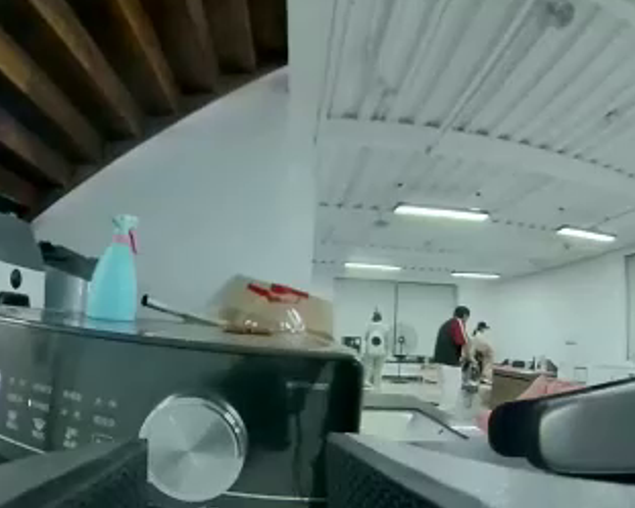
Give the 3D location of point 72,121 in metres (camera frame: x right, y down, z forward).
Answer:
(-1.252, -0.755, 1.256)

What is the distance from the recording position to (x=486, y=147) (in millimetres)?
2808

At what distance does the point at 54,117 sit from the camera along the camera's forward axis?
1.119 metres

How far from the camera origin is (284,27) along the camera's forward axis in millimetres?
1661

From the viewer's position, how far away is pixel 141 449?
71 millimetres

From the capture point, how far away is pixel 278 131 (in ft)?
6.183

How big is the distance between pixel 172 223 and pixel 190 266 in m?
0.278

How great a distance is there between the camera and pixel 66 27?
2.810ft

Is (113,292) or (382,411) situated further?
(382,411)

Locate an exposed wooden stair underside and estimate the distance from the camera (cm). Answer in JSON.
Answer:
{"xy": [101, 21], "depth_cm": 98.5}

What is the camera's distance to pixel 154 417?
0.481 ft

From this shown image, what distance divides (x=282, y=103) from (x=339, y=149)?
1212 millimetres

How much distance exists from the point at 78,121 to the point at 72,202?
1.727ft

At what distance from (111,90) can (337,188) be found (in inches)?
114.18

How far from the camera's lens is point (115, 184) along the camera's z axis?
159.5cm

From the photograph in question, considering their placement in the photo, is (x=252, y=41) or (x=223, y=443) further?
(x=252, y=41)

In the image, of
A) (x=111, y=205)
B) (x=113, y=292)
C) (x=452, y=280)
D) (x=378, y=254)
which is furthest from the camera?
(x=452, y=280)

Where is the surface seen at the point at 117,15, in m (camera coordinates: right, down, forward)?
(-0.786, -1.071, 0.978)
